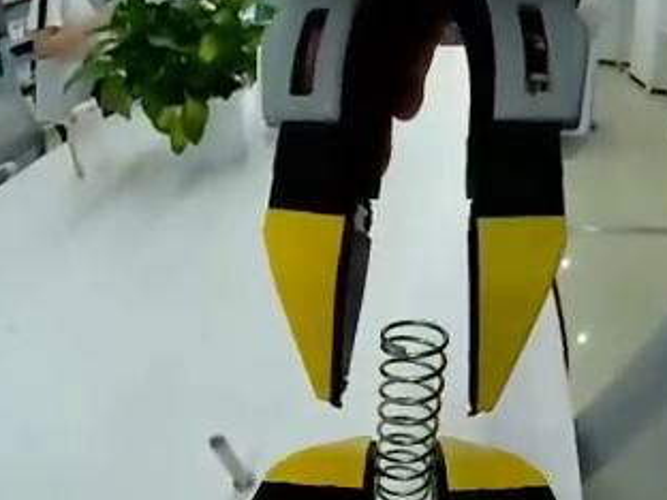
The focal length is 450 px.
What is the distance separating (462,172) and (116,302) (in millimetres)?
507

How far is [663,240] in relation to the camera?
1635 millimetres

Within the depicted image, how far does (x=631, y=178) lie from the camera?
6.979 ft

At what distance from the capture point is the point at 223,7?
602 millimetres

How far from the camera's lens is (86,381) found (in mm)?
383

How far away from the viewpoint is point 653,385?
229 millimetres

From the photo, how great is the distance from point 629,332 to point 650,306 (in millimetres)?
187

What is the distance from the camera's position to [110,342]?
427 mm

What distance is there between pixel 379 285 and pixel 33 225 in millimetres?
654

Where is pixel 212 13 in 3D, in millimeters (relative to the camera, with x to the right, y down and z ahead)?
(-194, -347, 598)

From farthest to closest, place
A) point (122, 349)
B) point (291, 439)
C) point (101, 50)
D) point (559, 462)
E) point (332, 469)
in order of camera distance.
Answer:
point (101, 50) > point (122, 349) > point (291, 439) > point (559, 462) > point (332, 469)

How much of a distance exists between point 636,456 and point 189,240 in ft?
1.777

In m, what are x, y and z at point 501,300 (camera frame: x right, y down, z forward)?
(0.036, 0.011, 0.092)

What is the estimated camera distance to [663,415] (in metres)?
0.220

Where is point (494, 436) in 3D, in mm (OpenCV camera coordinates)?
(111, 136, 289)

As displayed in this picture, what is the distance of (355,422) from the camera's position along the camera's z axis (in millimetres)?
322

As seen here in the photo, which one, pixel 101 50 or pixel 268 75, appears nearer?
pixel 268 75

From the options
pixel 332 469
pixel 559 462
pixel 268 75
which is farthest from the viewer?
pixel 559 462

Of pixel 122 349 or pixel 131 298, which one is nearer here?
pixel 122 349

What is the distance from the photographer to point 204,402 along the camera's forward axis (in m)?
0.354

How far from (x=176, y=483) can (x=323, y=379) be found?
0.256 metres

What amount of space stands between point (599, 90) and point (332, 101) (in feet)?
15.144

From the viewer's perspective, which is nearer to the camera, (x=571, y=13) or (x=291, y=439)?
(x=571, y=13)
